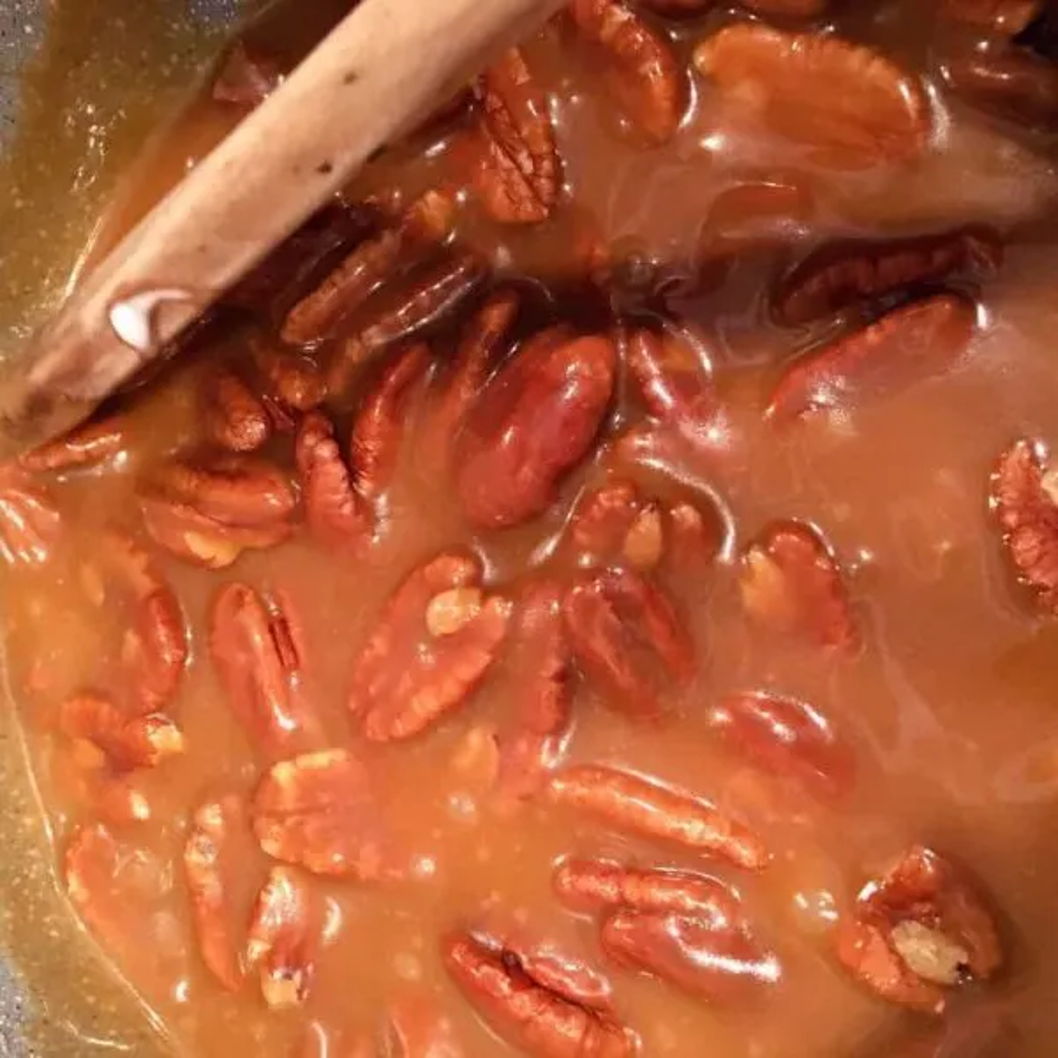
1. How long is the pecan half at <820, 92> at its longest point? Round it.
Approximately 3cm.
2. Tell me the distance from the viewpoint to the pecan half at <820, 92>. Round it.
Approximately 32cm.
